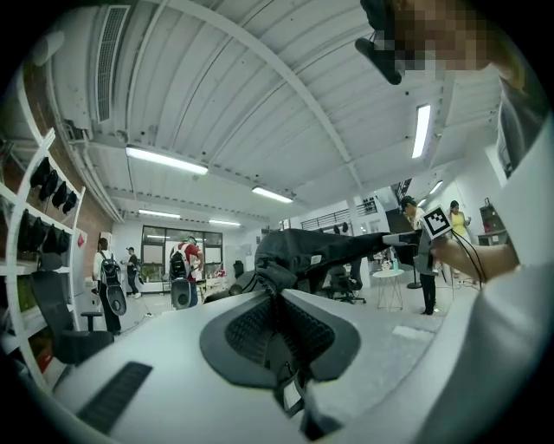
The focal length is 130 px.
(1) Is the spot at pixel 167,273 in excess of 2 m from the lens?
[A] No
[B] Yes
Solution: B
(2) which is nearer, the spot at pixel 328,173 or the spot at pixel 264,146
[A] the spot at pixel 264,146
[B] the spot at pixel 328,173
Solution: A
(3) Is the spot at pixel 259,197 nearer the camera than the spot at pixel 204,178, or is it the reverse?
[A] the spot at pixel 259,197
[B] the spot at pixel 204,178
Solution: B
(4) Estimate the real-world distance between the spot at pixel 383,303 and the spot at pixel 202,192.
[A] 1.14 m
[B] 2.99 m
[C] 1.85 m
[D] 4.84 m
Solution: D
